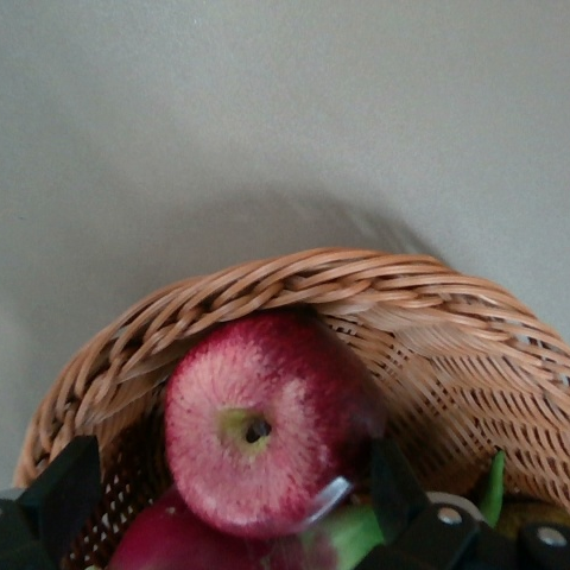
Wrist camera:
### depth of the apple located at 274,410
13.6 cm

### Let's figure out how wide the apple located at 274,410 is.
7.1 cm

